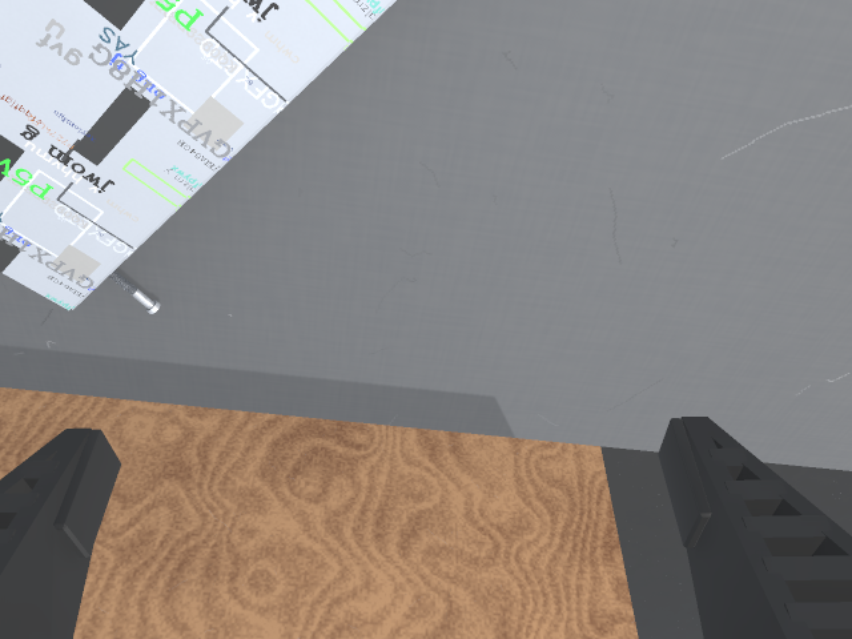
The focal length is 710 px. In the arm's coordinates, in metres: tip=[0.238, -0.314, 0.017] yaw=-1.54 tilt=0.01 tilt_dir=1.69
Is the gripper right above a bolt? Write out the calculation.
Bolt: pixel (136, 293)
Spot straight below the gripper: (401, 160)
Gap right in the picture ≈ -0.088 m
Gap up in the picture ≈ -0.045 m
Picture right, in the arm's axes = (cos(yaw), sin(yaw)) = (cos(-1.54), sin(-1.54)) = (0.031, -1.000)
Picture up, in the arm's axes = (-sin(yaw), cos(yaw)) = (1.000, 0.031)
Move = gap right · picture right + gap up · picture up = -0.088 · (0.031, -1.000) + (-0.045) · (1.000, 0.031) = (-0.048, 0.087) m
Target = tip + move = (0.238, -0.314) + (-0.048, 0.087) = (0.190, -0.227) m
Distance to move = √((-0.048)² + 0.087²) = 0.099 m
Lined up (within 0.02 m)? 0.099 ≥ 0.02, so no
